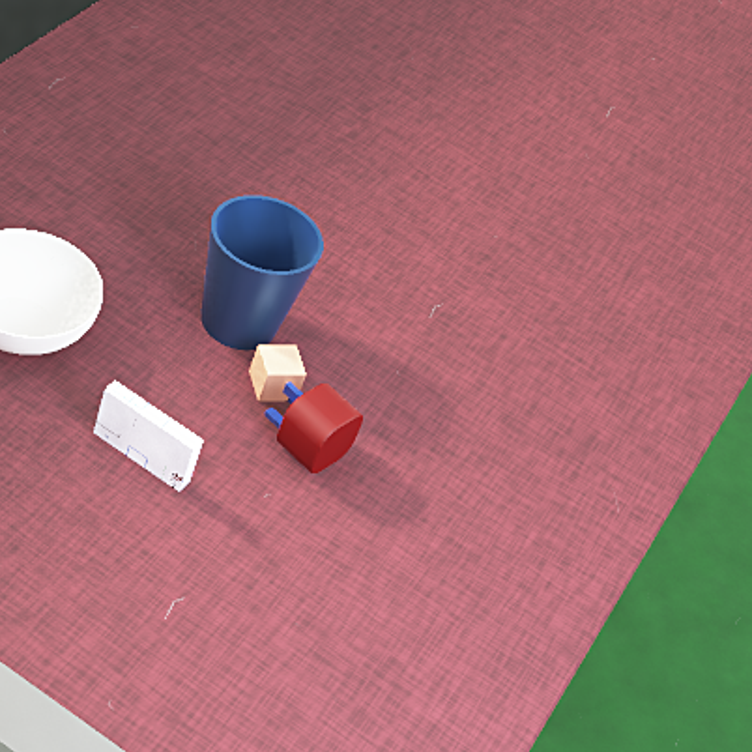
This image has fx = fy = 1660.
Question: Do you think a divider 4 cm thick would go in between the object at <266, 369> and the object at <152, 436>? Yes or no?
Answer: yes

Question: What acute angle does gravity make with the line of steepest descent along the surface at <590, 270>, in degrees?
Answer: 90

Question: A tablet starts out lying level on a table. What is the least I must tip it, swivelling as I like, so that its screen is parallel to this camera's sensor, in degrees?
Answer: 47

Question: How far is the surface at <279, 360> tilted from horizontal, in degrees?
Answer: 0

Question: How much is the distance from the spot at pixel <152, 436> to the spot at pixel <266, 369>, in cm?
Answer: 11

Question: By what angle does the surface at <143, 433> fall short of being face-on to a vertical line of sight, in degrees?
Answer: 90

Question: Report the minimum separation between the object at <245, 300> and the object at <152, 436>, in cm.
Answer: 11

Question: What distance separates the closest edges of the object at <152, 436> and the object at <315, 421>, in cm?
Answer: 7

